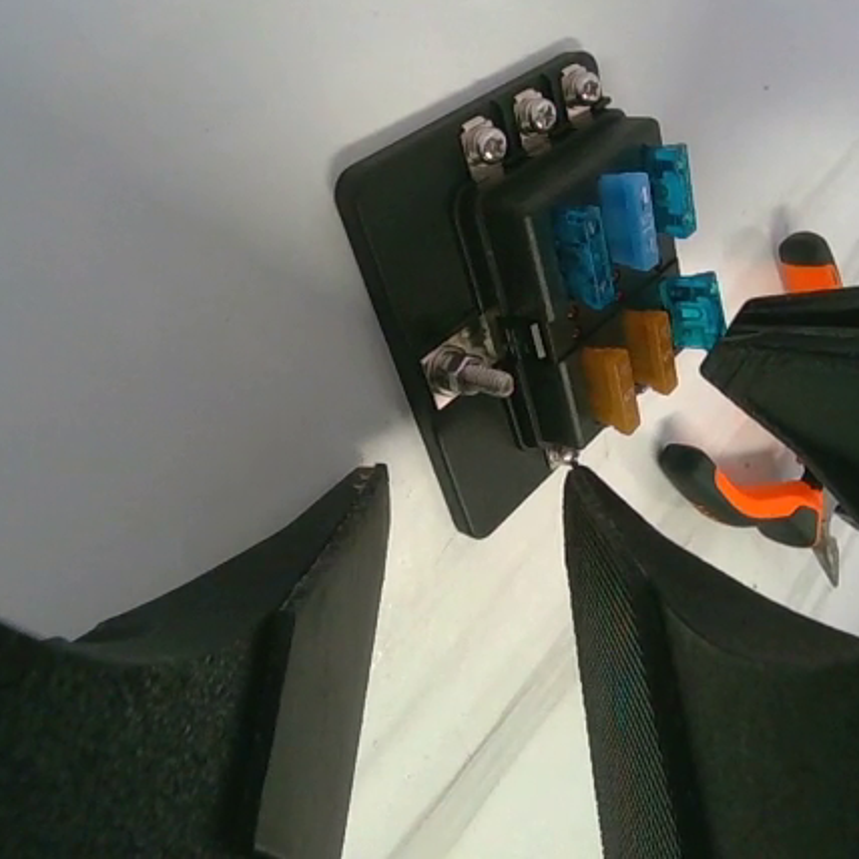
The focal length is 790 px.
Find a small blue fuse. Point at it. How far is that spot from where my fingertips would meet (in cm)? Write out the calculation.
Where the fingertips would meet: pixel (441, 475), depth ≈ 15.0 cm
Small blue fuse: pixel (579, 225), depth ≈ 13.9 cm
Ahead = object depth − fingertip depth = 13.9 − 15.0 = -1.1 cm
Right of the fingertips ≈ 2.5 cm
Down from the fingertips ≈ -4.5 cm
Straight-line distance = √(ahead² + right² + down²) = √((-1.1)² + 2.5² + (-4.5)²) = 5.3 cm
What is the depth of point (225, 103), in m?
0.114
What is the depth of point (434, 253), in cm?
14.3
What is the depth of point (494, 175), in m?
0.146
